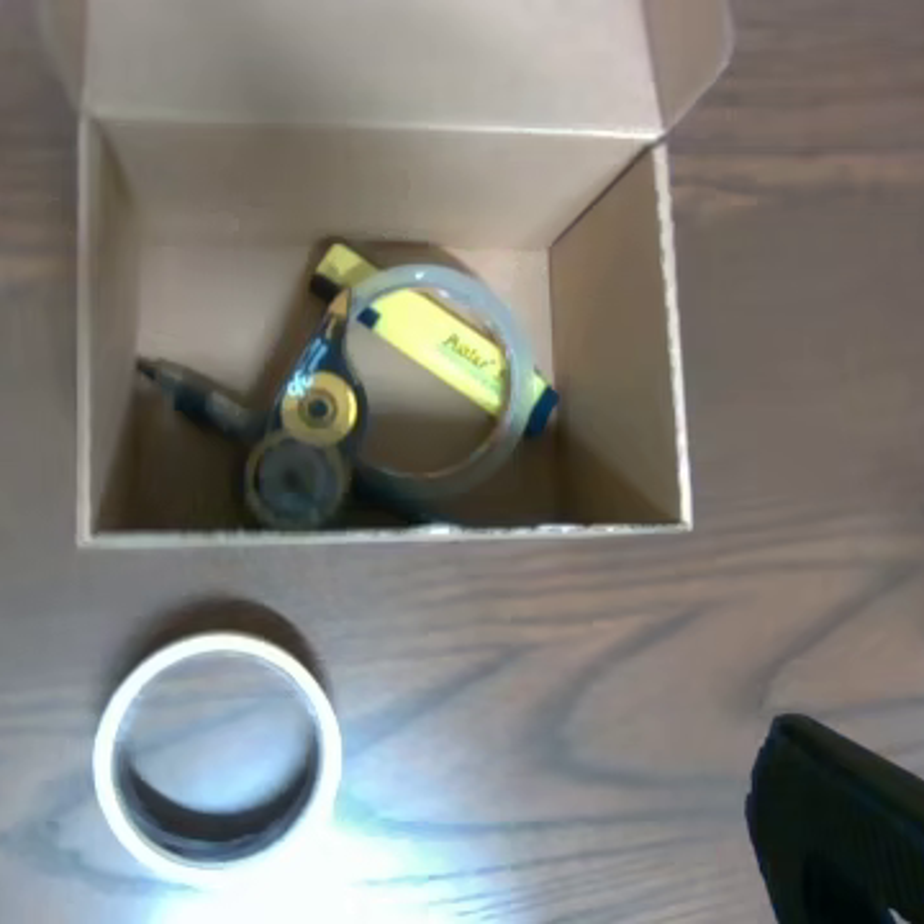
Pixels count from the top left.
Prompt: After a 90-degree clockwise rotation of the image, is the white tape roll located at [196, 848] positioned above or below the lid?
Response: Above

Prompt: Between the claim that the white tape roll is further left than the lid and the claim that the lid is further left than the white tape roll, which is correct, the first claim or the second claim?
Response: The first claim

